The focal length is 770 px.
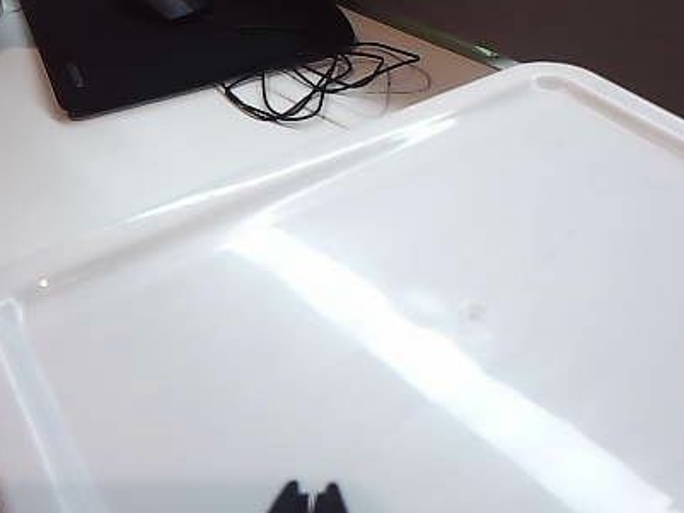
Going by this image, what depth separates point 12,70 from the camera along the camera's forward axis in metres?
0.746

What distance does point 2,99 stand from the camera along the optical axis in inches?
27.76

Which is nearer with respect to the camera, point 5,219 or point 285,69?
point 5,219

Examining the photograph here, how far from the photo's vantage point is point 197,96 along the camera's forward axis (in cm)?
68.8

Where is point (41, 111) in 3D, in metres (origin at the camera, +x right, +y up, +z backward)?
(-0.259, 0.126, -0.685)

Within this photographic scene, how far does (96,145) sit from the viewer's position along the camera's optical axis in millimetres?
639

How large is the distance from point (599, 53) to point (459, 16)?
0.141m

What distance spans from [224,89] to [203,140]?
0.262 ft

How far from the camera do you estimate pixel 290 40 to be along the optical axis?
2.381ft

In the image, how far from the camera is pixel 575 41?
590mm

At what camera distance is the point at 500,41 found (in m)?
0.650

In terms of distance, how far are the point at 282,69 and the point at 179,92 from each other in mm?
95

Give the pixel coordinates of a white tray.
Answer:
(514, 317)

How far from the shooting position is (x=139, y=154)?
2.056 feet

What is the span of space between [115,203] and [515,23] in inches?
13.73

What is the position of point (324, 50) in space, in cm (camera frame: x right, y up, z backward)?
(-1.6, 19.4, -72.1)
